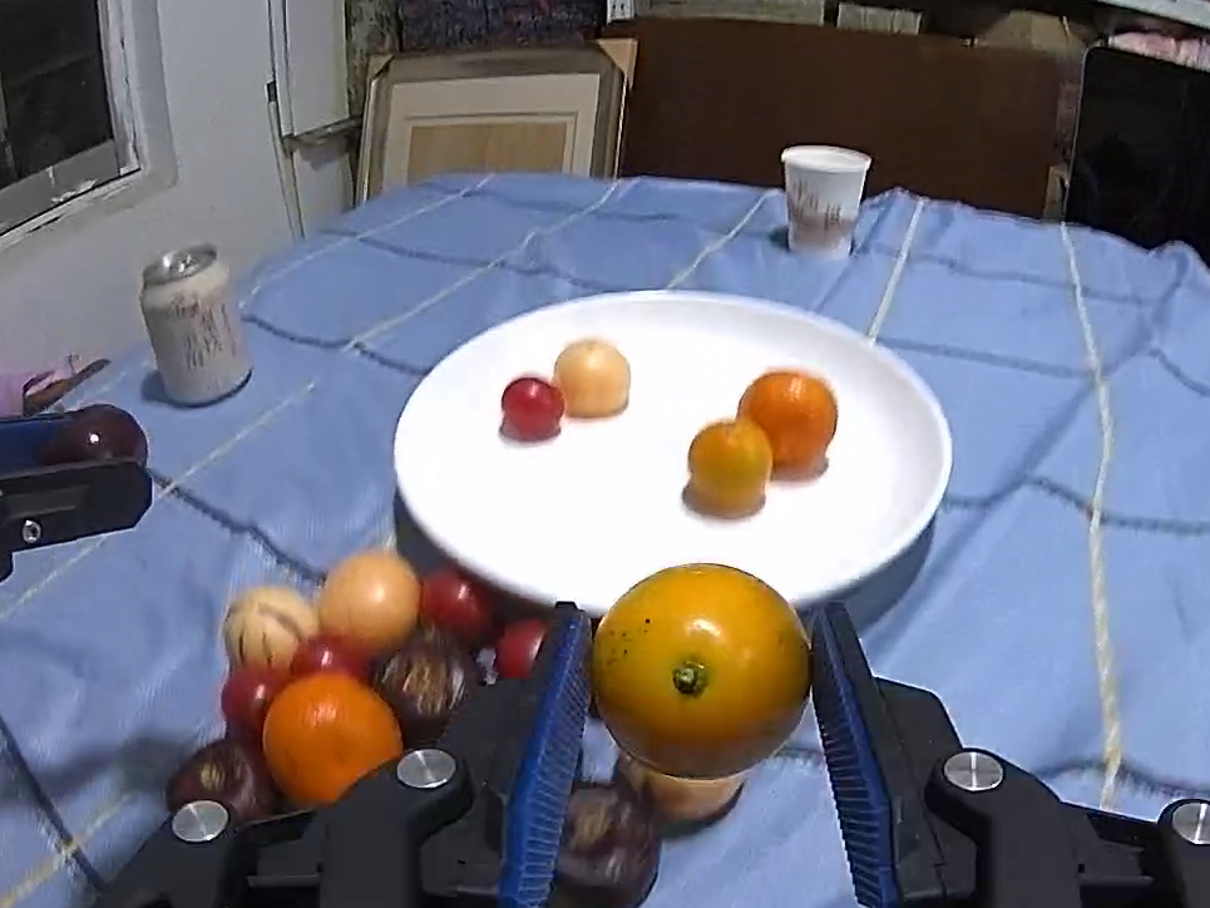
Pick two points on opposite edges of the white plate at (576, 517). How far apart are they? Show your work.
Actual span ≈ 25.2 cm
Edges: (394, 462), (949, 439)
Span in pixels = √((949 - 394)² + (462 - 439)²) = 555 px
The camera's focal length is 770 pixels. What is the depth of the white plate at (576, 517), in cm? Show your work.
Distance from the camera = focal length · actual span / span in pixels = 770 · 25.2 / 555 = 35.0 cm
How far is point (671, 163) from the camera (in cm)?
147.9
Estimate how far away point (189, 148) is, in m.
1.216
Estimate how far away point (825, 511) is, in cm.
34.5
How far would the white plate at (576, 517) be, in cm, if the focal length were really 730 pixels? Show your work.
Distance from the camera = focal length · actual span / span in pixels = 730 · 25.2 / 555 = 33.1 cm
